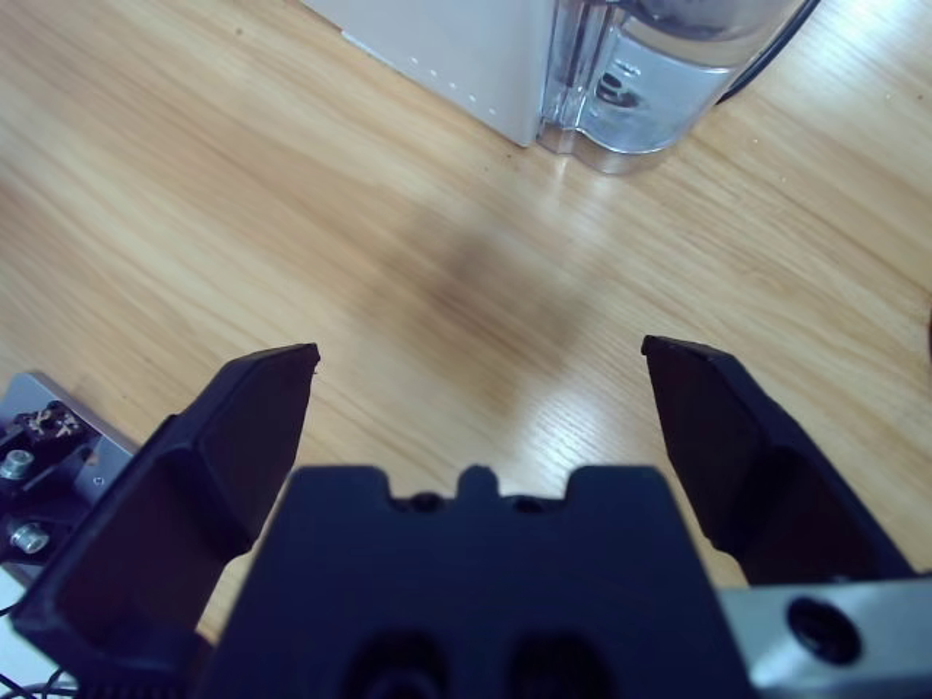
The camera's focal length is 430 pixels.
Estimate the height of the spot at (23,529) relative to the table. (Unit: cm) around 4.0 cm
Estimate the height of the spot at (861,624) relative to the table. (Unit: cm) around 19.7 cm
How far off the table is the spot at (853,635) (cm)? around 19.6 cm
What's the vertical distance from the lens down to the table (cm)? around 24.2 cm
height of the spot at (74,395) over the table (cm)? around 0.0 cm
